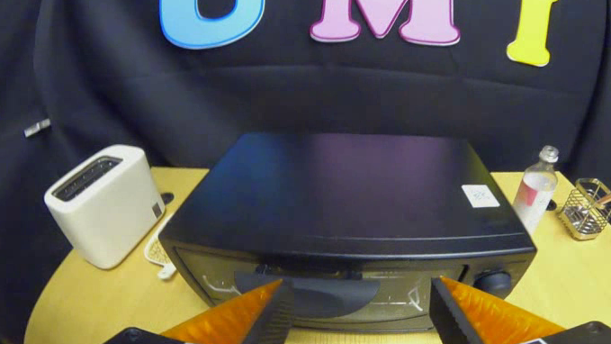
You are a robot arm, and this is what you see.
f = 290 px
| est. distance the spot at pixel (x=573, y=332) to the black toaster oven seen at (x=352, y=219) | 190 millimetres |
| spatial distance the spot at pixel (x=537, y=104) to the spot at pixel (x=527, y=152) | 197 millimetres |
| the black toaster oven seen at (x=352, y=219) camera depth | 234 millimetres |
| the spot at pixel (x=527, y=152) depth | 766 millimetres |
